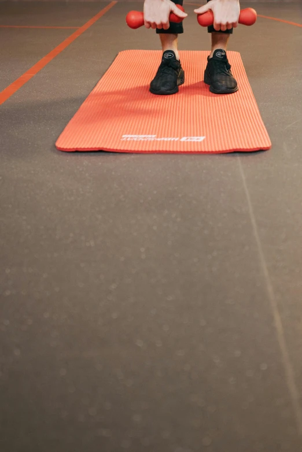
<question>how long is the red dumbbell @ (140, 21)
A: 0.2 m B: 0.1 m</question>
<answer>A</answer>
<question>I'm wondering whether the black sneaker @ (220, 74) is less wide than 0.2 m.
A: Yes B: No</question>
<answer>A</answer>
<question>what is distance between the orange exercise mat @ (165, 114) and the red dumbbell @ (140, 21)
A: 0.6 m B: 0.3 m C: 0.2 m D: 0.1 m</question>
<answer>B</answer>
